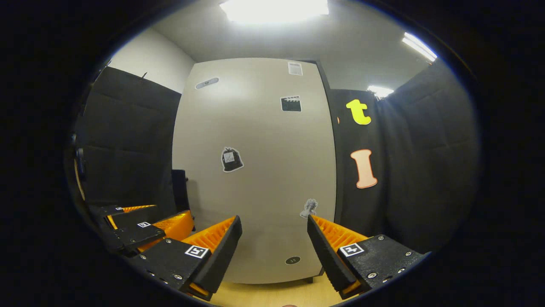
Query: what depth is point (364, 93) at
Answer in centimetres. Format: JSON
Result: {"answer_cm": 90.5}
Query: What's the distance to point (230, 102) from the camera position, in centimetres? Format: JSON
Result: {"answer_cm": 23.8}
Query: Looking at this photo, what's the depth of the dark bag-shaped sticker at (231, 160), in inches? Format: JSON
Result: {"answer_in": 9.0}
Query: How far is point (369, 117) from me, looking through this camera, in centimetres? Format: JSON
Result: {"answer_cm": 84.0}
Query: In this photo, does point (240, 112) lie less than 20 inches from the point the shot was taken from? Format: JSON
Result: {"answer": true}
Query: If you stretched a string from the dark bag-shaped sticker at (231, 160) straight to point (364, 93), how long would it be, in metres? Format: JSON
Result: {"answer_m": 1.299}
